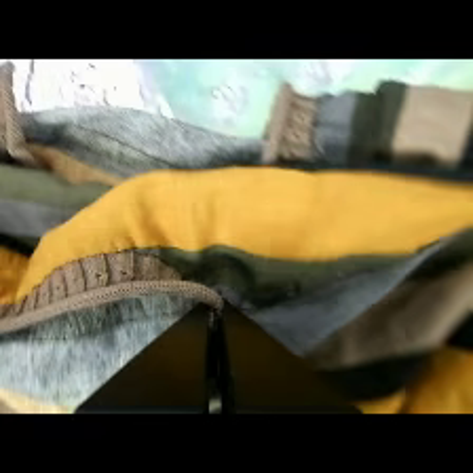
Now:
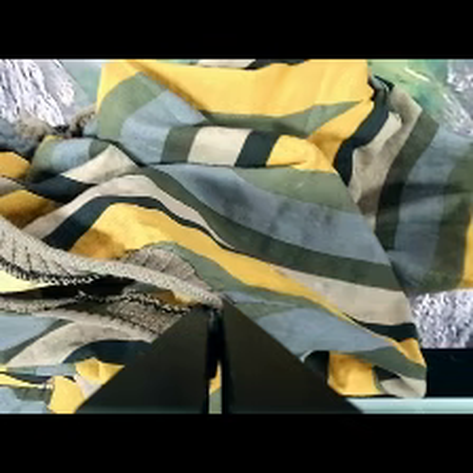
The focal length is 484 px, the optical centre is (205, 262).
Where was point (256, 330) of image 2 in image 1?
on the gripper
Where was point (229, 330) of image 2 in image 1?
on the gripper
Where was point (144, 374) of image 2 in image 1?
on the gripper
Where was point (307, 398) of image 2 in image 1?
on the gripper
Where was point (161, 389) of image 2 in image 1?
on the gripper
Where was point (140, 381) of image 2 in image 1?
on the gripper
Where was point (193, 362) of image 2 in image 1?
on the gripper
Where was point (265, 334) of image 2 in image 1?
on the gripper
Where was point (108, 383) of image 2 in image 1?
on the gripper
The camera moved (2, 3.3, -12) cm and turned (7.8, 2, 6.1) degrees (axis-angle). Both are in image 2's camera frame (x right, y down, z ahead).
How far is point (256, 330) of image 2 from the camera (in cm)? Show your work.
In image 1: it moves with the camera, so can't triangulate
Depth: about 13.5 cm
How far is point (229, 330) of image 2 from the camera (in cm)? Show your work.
In image 1: it moves with the camera, so can't triangulate
Depth: about 13.5 cm
